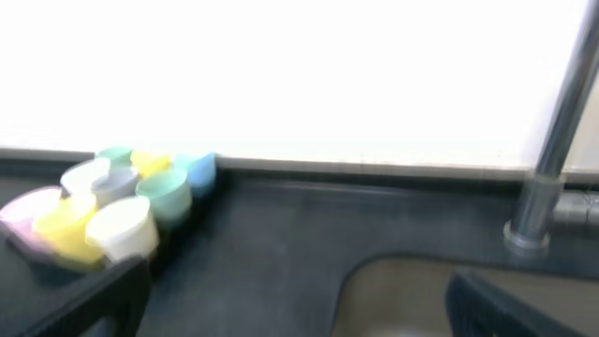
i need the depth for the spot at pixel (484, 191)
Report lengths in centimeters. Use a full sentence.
The camera sees the spot at pixel (484, 191) at a depth of 46.3 centimeters.
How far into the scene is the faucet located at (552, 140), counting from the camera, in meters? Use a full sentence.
Relative to the camera, the faucet located at (552, 140) sits at a depth of 0.329 meters.
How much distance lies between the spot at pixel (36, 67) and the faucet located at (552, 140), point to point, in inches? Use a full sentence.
Measured point to point, the spot at pixel (36, 67) and the faucet located at (552, 140) are 34.8 inches apart.
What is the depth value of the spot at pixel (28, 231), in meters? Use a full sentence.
Relative to the camera, the spot at pixel (28, 231) sits at a depth of 0.442 meters.
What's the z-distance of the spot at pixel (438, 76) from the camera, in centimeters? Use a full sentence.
The distance between the lens and the spot at pixel (438, 76) is 41.6 centimeters.
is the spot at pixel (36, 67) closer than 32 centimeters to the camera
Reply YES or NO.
NO.
